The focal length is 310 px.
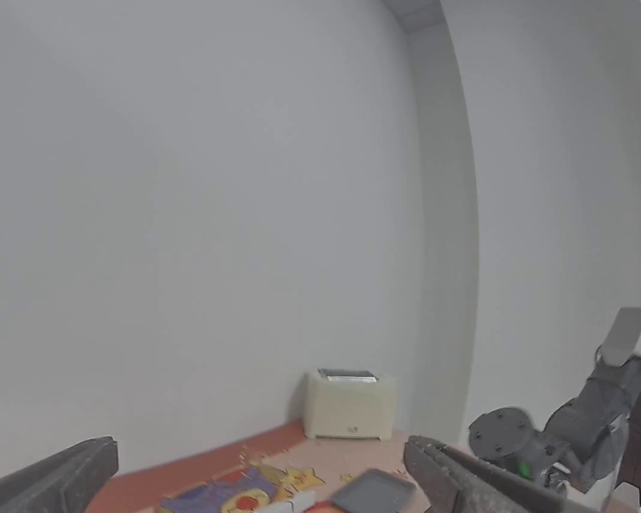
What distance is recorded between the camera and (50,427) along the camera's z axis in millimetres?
283

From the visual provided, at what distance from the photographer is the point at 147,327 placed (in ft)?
1.413

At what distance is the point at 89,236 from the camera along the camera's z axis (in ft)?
1.162

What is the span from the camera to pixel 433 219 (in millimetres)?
1540

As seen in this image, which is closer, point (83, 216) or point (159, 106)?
point (83, 216)

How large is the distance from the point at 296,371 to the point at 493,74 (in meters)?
1.586

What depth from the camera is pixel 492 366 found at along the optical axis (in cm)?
123.4

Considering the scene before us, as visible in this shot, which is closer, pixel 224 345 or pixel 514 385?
pixel 224 345

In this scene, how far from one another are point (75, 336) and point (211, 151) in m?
0.394

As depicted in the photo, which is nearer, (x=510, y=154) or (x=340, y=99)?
(x=340, y=99)

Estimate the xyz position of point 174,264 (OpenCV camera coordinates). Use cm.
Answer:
(-23.6, 0.9, 47.9)

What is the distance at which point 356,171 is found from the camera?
3.419ft

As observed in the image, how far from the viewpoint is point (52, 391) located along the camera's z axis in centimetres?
29.4

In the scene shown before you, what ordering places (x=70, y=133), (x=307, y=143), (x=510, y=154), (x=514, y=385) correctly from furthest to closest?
(x=510, y=154), (x=514, y=385), (x=307, y=143), (x=70, y=133)

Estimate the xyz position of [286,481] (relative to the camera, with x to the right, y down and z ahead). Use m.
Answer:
(-0.043, 0.382, 0.455)

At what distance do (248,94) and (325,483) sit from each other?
0.780m

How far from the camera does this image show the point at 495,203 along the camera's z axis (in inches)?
51.96

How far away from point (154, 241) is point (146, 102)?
0.748 feet

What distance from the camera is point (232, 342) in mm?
586

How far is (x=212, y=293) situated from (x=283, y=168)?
1.123ft

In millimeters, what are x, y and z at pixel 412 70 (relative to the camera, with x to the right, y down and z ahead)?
(568, -1081, 1730)

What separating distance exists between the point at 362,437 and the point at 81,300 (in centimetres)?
63.9

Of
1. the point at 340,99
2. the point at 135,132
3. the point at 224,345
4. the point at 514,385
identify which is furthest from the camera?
the point at 514,385
